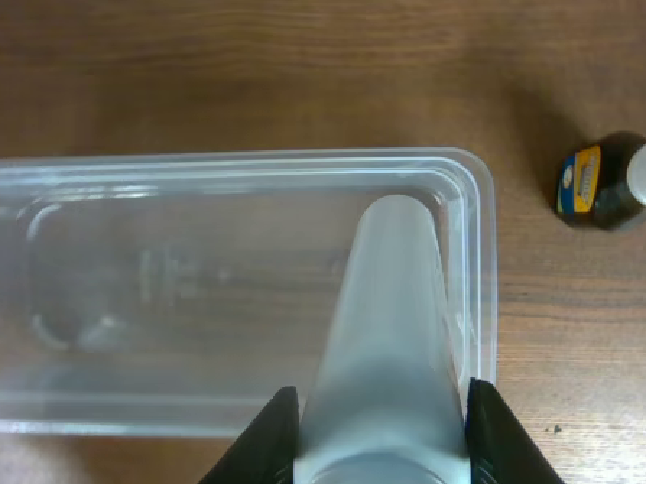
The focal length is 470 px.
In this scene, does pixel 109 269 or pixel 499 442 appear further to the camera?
pixel 109 269

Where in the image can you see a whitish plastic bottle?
(388, 315)

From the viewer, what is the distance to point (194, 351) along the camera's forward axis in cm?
33.2

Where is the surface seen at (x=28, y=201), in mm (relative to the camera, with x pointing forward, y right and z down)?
(345, -206, -28)

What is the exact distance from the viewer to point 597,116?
284 millimetres

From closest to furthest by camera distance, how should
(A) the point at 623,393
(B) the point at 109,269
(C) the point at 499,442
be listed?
(C) the point at 499,442 → (A) the point at 623,393 → (B) the point at 109,269

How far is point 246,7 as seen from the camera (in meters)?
0.315

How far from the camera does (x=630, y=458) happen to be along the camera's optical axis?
29.1 cm

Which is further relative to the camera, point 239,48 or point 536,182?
point 239,48

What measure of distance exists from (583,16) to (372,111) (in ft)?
0.481

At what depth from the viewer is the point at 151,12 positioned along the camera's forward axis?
32.5cm

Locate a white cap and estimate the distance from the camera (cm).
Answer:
[633, 181], 19.3 cm

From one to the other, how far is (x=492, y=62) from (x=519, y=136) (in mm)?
51

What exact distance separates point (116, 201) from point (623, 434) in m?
0.375

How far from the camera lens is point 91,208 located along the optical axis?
338 mm

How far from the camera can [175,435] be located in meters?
0.338

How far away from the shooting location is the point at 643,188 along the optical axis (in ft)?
0.617

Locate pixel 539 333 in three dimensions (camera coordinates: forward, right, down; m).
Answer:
(0.296, 0.142, 0.060)

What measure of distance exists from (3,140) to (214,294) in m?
0.185
